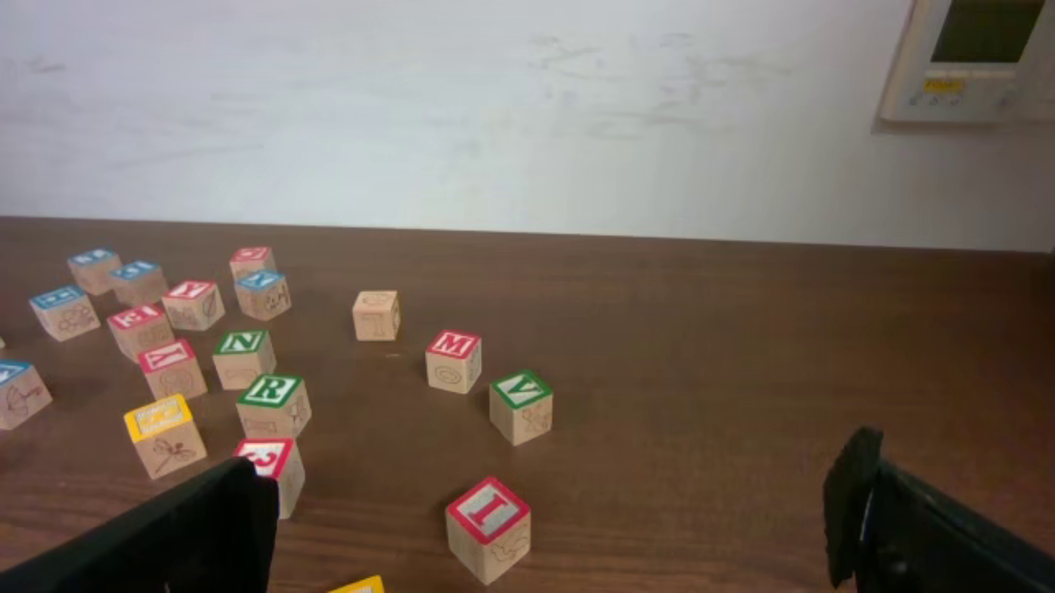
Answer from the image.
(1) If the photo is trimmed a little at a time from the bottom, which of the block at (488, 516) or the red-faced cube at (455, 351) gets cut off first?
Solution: the block
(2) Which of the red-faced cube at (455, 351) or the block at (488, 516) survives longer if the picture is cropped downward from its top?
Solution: the block
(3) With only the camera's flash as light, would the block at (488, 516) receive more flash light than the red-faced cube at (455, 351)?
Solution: yes
